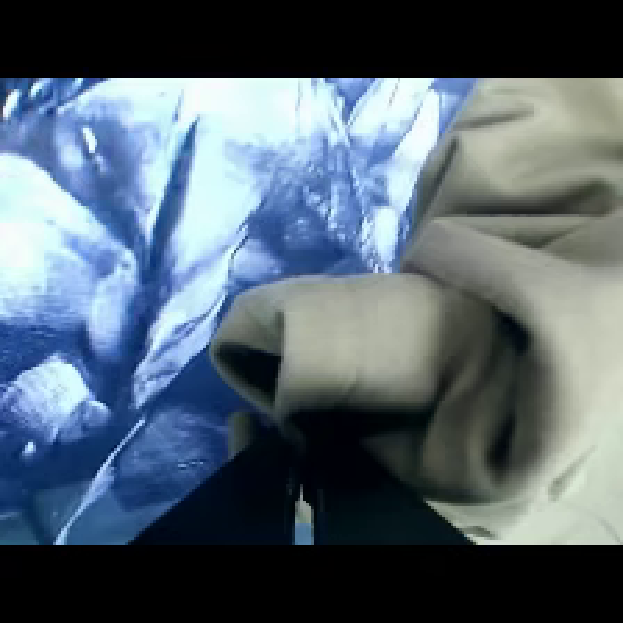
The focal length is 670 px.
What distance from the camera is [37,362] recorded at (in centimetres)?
15.7

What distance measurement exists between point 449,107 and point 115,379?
0.127 meters

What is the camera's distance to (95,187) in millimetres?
149

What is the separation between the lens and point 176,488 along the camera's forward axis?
0.198 metres

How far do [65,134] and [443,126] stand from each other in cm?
11.5

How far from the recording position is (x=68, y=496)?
0.176m

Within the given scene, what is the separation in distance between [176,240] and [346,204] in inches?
2.14

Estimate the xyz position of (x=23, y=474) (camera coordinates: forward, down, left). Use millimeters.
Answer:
(166, 38, 67)

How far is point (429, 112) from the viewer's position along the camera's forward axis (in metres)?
0.200

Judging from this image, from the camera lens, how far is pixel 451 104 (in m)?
0.203

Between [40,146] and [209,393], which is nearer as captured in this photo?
[40,146]

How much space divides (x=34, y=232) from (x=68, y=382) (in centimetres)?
3.9

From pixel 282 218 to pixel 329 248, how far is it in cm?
2.1

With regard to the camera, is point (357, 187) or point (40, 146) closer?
point (40, 146)

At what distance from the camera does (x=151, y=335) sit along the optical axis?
17.3 centimetres

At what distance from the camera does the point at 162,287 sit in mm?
170

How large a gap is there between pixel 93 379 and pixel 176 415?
2.9cm

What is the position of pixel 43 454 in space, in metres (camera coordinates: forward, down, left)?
(0.168, 0.033, 0.062)

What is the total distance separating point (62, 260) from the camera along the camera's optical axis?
15.1cm

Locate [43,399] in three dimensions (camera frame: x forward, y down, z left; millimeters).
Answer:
(161, 18, 60)
